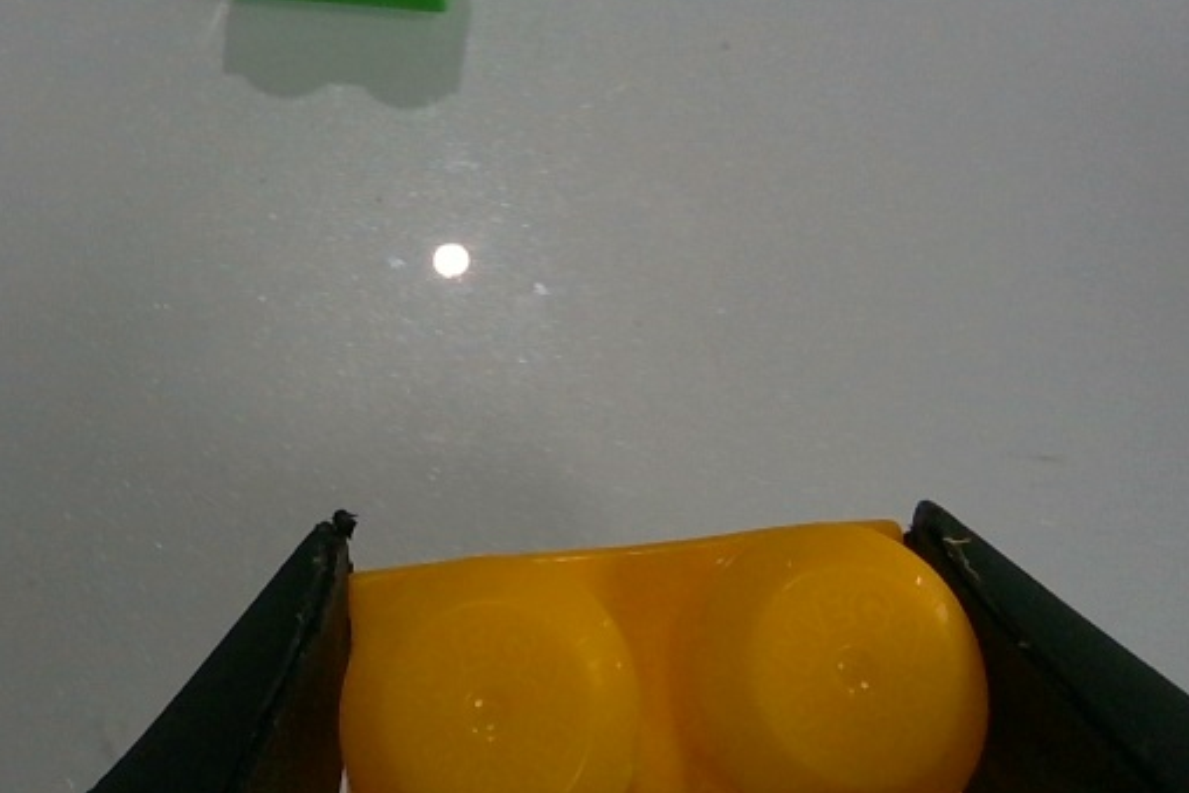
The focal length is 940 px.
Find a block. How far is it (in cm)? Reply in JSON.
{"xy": [750, 688], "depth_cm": 7.9}
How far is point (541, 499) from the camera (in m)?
0.201
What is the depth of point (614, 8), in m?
0.262
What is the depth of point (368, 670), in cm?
8.0
